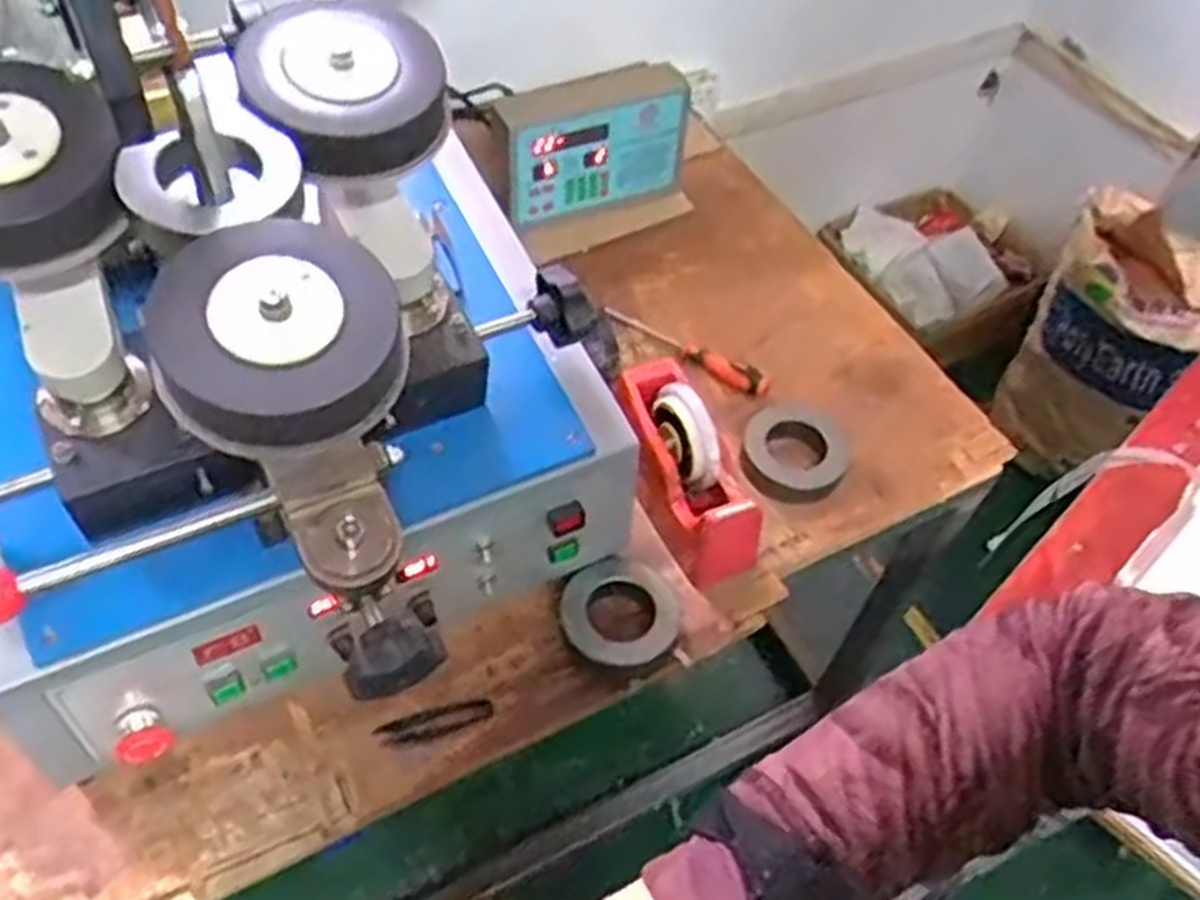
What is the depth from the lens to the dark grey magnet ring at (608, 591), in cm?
91.8
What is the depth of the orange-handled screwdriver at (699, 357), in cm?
113.3
